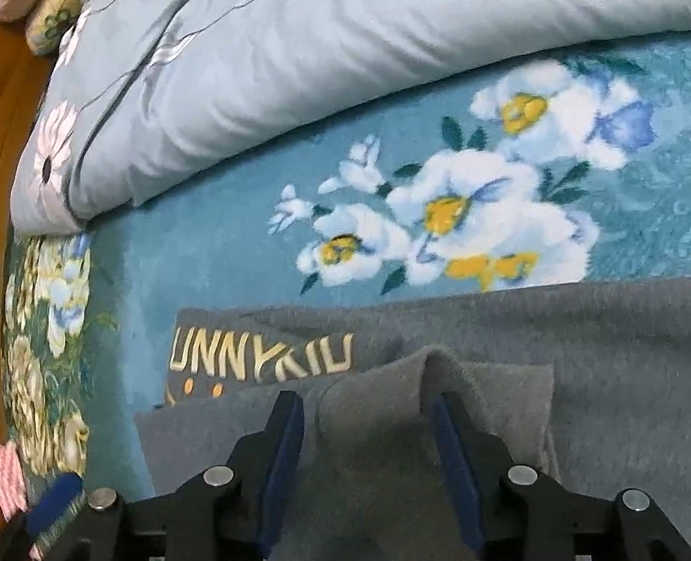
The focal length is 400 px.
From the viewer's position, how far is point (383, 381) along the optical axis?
145mm

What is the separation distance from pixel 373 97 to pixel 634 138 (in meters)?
0.15

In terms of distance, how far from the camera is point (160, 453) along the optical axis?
196mm

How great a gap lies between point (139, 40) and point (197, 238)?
0.738ft

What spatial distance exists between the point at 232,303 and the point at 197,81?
0.546ft

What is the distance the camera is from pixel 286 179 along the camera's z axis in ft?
0.85

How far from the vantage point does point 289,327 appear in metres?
0.22

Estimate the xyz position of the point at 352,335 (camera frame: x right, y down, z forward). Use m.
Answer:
(0.003, 0.027, 0.193)

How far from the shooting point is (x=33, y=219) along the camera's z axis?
0.39 meters

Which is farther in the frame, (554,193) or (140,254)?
(140,254)

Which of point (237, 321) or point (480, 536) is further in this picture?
point (237, 321)

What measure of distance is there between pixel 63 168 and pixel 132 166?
130 mm

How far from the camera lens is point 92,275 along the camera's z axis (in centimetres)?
37.2

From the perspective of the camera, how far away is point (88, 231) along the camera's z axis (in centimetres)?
39.2

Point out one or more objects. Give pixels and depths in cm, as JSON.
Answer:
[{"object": "grey garment", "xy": [689, 406], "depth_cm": 11.3}]

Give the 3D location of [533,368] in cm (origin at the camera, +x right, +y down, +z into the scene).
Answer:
(7.4, 3.4, 14.0)

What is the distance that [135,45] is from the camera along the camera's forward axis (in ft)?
0.98

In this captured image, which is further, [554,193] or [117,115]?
[117,115]
